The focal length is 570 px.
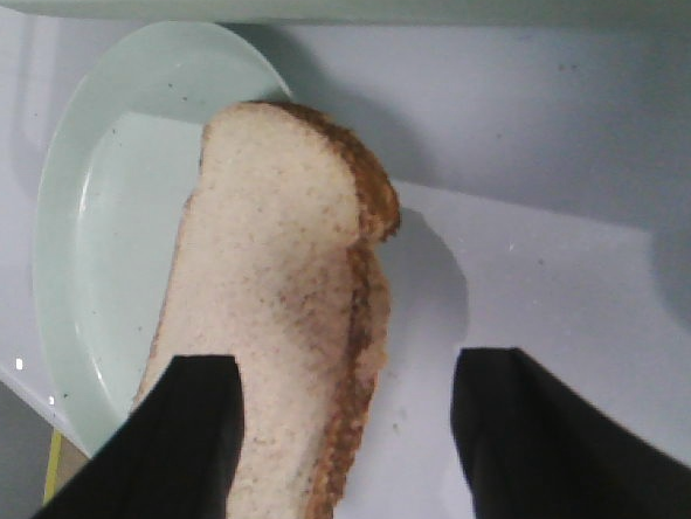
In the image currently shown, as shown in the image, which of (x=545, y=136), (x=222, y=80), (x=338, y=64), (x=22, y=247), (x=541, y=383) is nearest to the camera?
(x=541, y=383)

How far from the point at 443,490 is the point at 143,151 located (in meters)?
0.190

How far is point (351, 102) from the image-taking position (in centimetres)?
19.3

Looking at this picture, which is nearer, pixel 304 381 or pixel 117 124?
pixel 304 381

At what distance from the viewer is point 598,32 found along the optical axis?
0.150 m

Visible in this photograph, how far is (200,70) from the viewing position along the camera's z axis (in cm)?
22.7

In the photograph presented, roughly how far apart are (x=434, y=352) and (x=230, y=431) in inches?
3.61

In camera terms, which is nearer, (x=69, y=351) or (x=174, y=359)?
(x=174, y=359)

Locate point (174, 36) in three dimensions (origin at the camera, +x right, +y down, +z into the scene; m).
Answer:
(-0.065, -0.085, 0.217)

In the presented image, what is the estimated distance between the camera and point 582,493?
76 millimetres

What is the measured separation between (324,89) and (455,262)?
7.8cm

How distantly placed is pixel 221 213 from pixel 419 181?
0.065 meters

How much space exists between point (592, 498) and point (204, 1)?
14.9 centimetres

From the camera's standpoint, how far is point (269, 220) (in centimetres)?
17.1

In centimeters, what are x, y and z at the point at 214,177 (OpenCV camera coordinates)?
(-4.4, -2.8, 19.1)

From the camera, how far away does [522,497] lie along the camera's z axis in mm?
78

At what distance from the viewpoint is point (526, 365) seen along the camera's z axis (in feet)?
0.335

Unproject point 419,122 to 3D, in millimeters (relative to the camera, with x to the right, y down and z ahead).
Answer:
(23, -43, 179)

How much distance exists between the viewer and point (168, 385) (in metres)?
0.099

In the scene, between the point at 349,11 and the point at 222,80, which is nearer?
the point at 349,11

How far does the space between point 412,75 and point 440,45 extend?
1.2cm

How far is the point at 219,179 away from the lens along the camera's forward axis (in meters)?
0.189

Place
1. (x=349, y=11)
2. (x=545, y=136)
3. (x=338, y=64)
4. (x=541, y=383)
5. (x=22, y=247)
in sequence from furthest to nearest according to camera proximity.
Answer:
(x=22, y=247) → (x=338, y=64) → (x=545, y=136) → (x=349, y=11) → (x=541, y=383)
